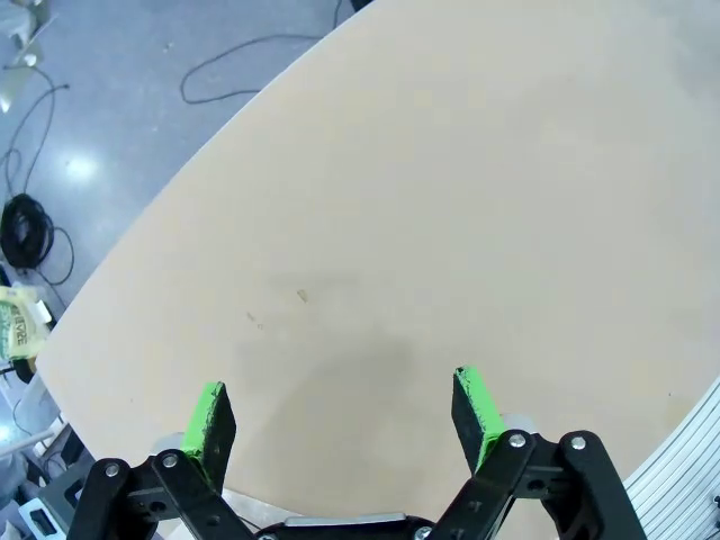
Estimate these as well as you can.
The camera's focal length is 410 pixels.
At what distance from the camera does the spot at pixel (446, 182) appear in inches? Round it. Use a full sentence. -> The range from the camera to the spot at pixel (446, 182) is 15 inches.
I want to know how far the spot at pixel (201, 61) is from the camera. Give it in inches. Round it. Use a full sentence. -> The spot at pixel (201, 61) sits 54 inches from the camera.
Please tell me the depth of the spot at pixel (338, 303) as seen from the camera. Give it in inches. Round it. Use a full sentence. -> The depth of the spot at pixel (338, 303) is 15 inches.
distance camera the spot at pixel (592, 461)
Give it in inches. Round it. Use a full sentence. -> From the lens, the spot at pixel (592, 461) is about 3 inches away.
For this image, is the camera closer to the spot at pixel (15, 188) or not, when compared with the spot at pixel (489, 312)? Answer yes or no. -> No
